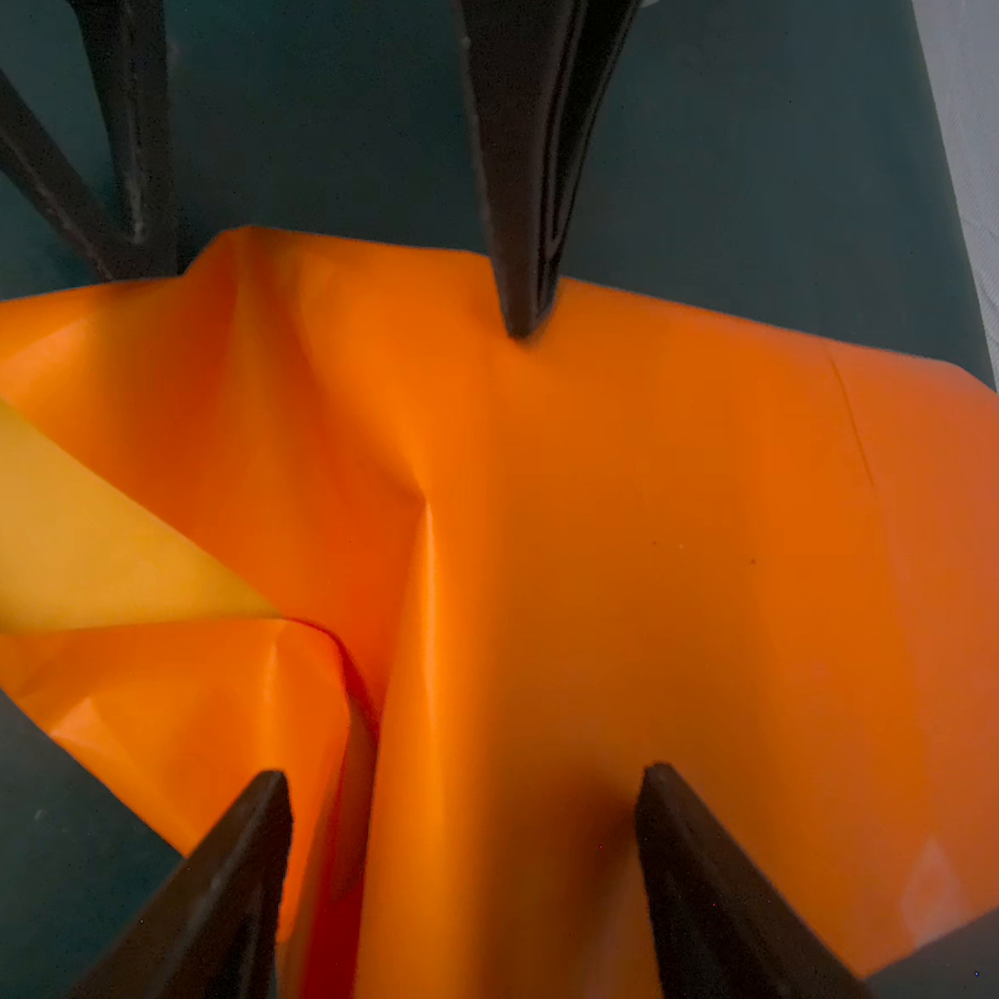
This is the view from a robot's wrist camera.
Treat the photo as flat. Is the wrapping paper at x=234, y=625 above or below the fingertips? In the photo, the wrapping paper at x=234, y=625 is above the fingertips.
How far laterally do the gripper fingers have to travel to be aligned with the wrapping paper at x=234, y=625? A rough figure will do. Roughly 5cm to the left.
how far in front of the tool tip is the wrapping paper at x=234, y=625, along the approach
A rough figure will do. I'd say 5cm.
